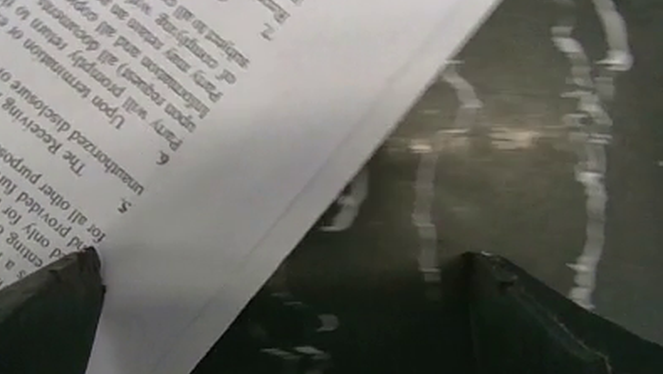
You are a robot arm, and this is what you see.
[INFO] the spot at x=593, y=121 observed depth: 15.4 centimeters
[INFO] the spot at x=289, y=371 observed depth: 15.3 centimeters
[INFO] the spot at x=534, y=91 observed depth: 15.4 centimeters
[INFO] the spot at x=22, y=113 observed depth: 15.1 centimeters
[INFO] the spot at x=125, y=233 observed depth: 15.2 centimeters
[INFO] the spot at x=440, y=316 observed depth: 15.4 centimeters
